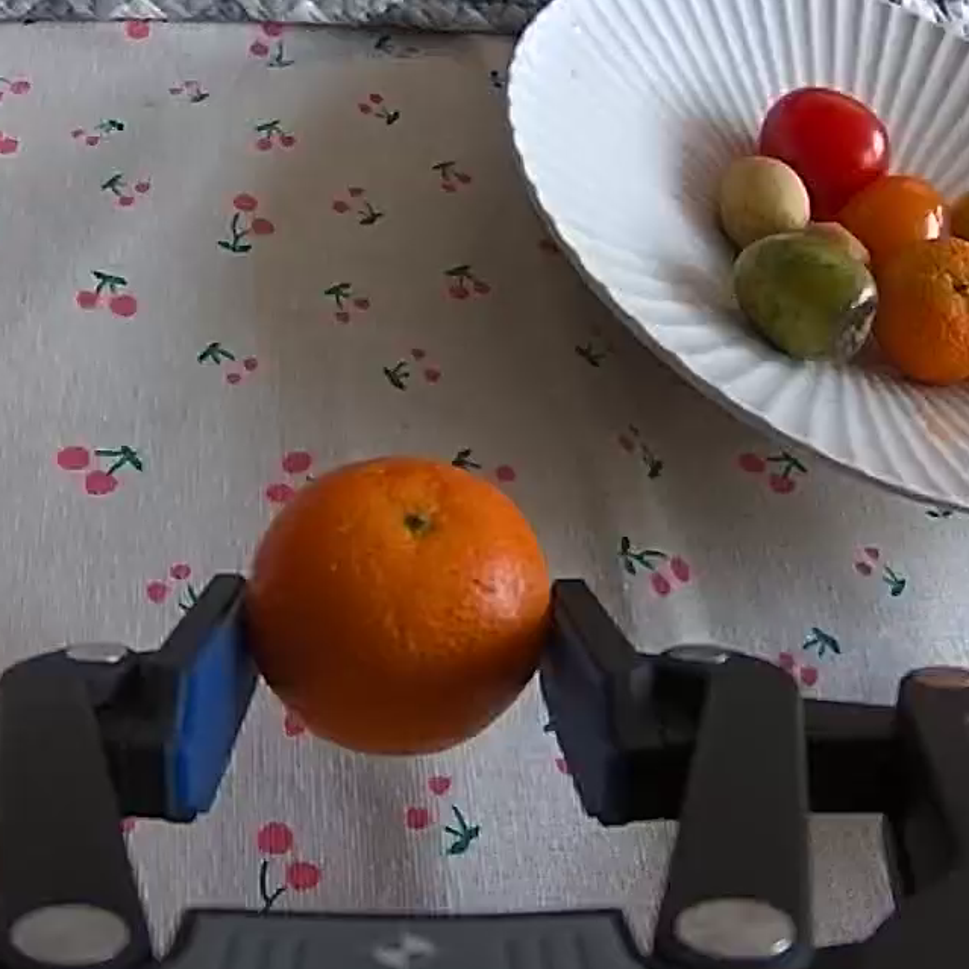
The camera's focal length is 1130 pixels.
I'd like to know the width of the large orange at [402, 580].
4 cm

Say the depth of the red tomato at [824, 135].
30 cm

Is the large orange at [402, 580] or the green fruit at [807, 293] the nearer one?
the large orange

